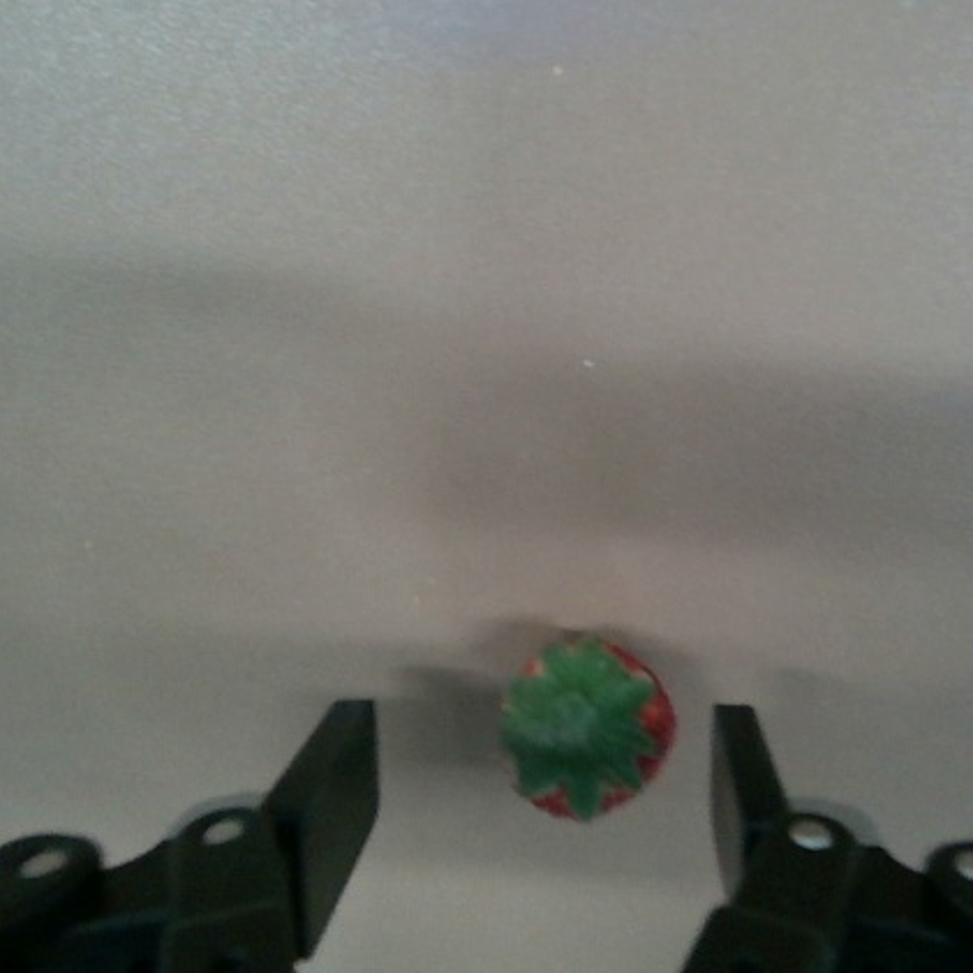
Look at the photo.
pointing at the red strawberry: required horizontal and vertical move
Measure in mm. Answer in JSON. Use signs: + is right and down. Answer: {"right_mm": 7, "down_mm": -8}
